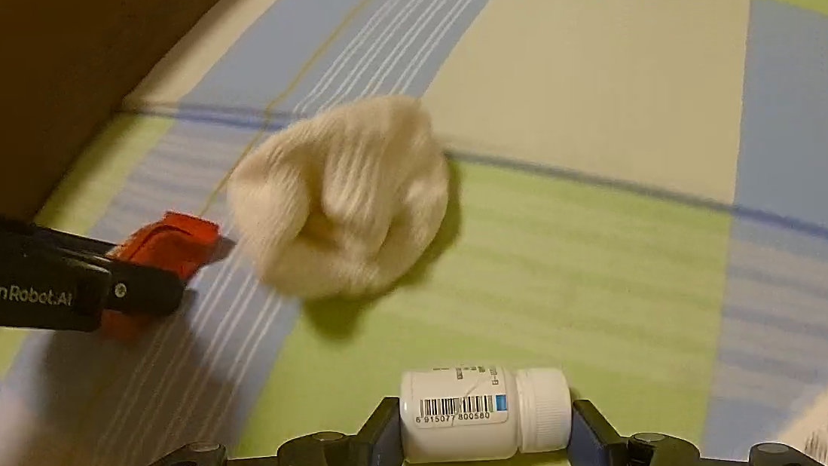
Which side of the image centre is crowded by the brown cardboard box near (34,44), right or left? -> left
If the photo were rotated 180 degrees, which side would the brown cardboard box near (34,44) end up on, left or right? -> right
